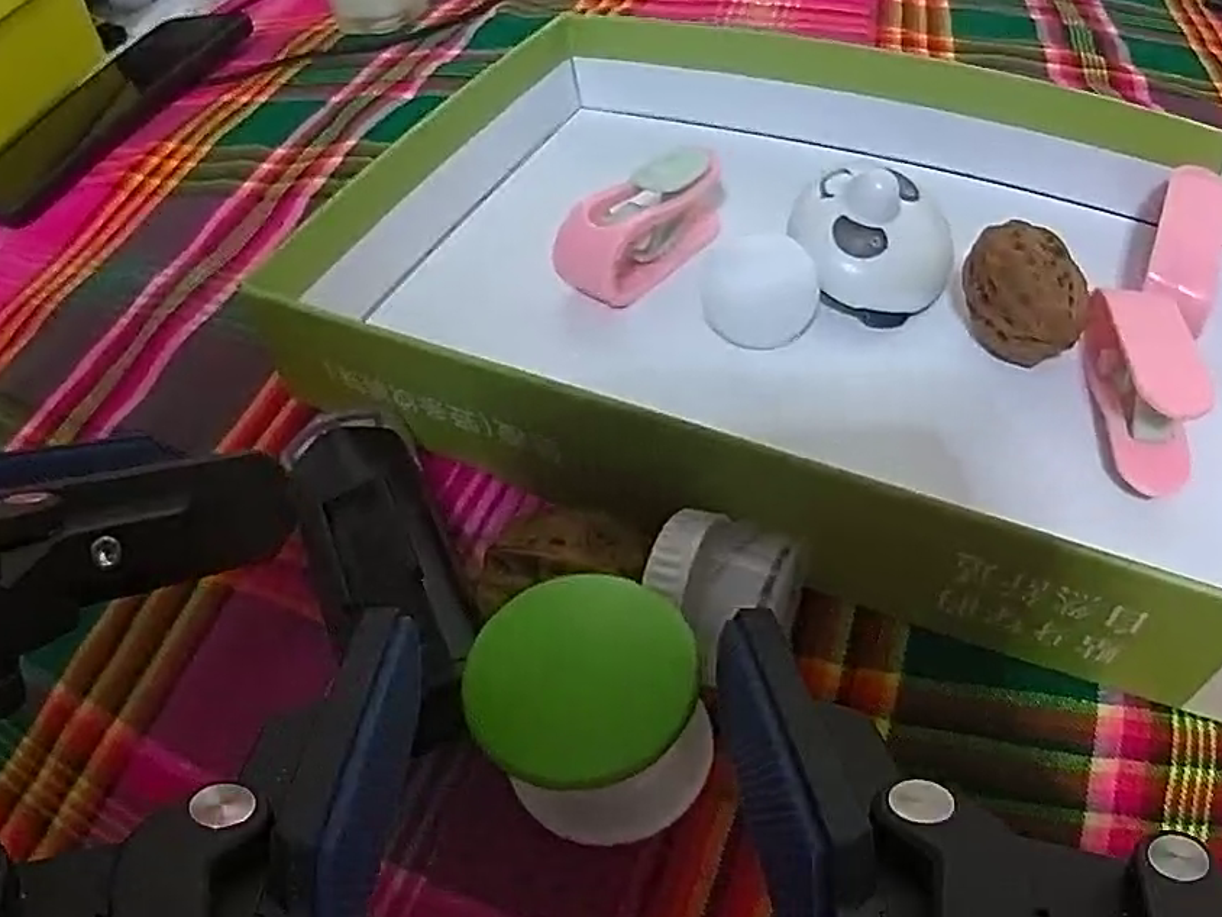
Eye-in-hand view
Q1. If you spun the picture half a turn, which of the walnut or the white ball would sit lower in the frame?
A1. the white ball

Q2. Judging sizes from this photo as if everything were the same distance away, would you underestimate or overestimate the size of the pink tape dispenser relative to the round green cap at (578,671)?
A2. underestimate

Q3. After rotating the picture a whole turn, is the round green cap at (578,671) on the left or right of the pink clip?
A3. left

Q4. If you convert top-origin pixel y to y-up coordinates using y' = height - y, which has the larger y', the walnut or the white ball?
A4. the white ball

Q5. If the green-sided box lid were pushed sideways until it fit snugly against the white ball, which way would it travel in the photo, right or left?
A5. right

Q6. If a cover slid in from the right edge of the image, would the white ball be hidden before or after the pink clip?
A6. after

